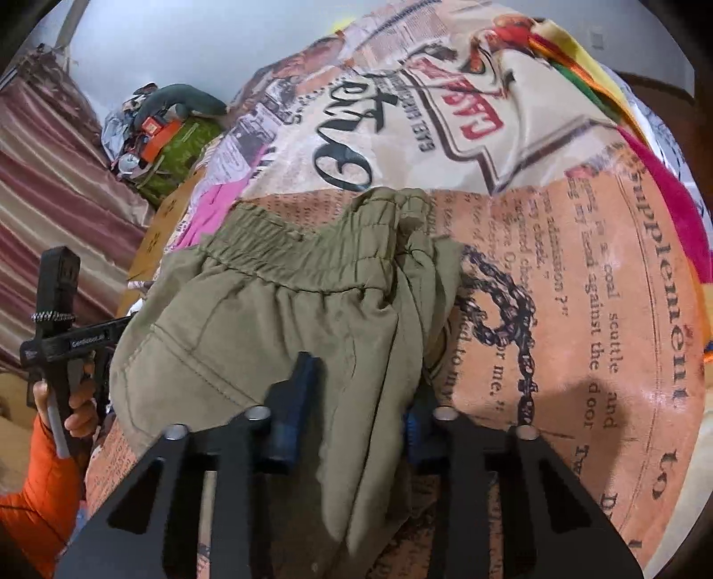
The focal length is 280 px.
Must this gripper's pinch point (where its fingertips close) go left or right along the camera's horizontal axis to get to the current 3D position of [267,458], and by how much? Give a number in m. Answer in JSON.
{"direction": "left", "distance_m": 0.023}

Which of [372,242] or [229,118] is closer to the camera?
[372,242]

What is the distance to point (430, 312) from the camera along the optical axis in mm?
113

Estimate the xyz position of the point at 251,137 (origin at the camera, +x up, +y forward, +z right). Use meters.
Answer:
(0.343, 0.501, -0.210)

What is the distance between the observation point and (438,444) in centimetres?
6.8

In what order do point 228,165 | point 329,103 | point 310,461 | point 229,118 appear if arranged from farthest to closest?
point 229,118
point 228,165
point 329,103
point 310,461

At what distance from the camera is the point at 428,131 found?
0.192m

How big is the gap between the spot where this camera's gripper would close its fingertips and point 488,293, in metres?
0.088

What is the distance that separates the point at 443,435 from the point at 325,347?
6.5 cm

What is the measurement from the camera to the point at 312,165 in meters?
0.226

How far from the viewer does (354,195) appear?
0.688 feet

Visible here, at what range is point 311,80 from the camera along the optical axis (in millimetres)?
436

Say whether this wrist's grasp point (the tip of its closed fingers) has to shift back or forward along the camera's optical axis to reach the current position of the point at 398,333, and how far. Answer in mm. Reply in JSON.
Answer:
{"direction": "back", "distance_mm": 18}

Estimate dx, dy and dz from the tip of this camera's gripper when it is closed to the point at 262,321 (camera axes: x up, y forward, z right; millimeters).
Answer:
(23, 8, -45)

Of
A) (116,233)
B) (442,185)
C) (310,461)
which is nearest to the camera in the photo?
(310,461)

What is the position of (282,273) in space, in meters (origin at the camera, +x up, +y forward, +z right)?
(0.012, 0.153, -0.037)

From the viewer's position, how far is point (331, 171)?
220mm

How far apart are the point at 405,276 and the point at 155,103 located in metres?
1.802

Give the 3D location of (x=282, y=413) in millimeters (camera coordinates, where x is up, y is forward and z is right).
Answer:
(-37, 79, -21)

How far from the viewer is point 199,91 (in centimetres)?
109.3

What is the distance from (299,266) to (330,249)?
0.066 feet

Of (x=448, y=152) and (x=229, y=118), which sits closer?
(x=448, y=152)

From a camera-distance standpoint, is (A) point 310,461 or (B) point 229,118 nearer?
(A) point 310,461

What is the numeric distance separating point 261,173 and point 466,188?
19.6 cm

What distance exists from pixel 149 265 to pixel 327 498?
0.782 metres

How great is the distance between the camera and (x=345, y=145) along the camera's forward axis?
0.214 meters

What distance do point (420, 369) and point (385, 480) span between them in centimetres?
4.4
